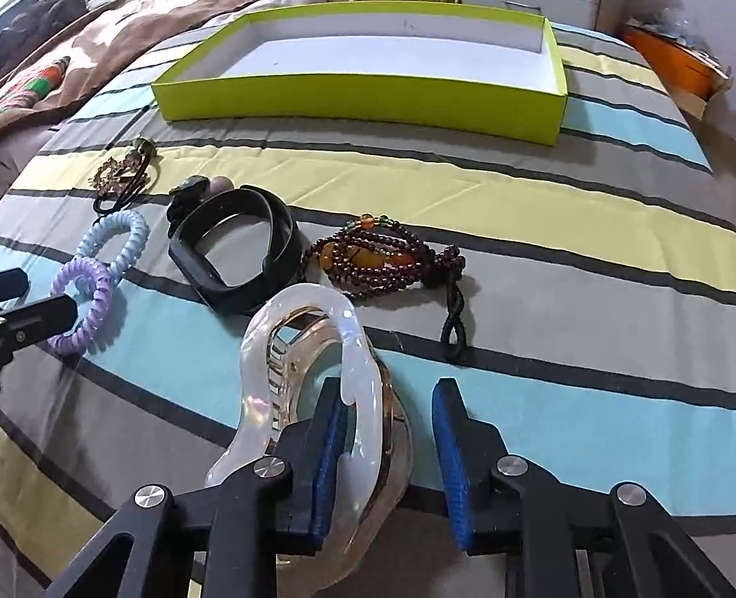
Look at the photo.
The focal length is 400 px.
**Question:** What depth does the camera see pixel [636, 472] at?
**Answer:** 0.103 meters

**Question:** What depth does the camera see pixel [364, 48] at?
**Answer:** 0.277 meters

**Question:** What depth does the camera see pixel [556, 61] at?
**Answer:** 0.198 meters

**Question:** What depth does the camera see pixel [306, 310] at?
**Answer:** 0.128 meters

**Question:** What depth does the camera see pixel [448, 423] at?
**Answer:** 0.096 meters

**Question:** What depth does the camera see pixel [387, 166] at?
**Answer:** 0.193 meters

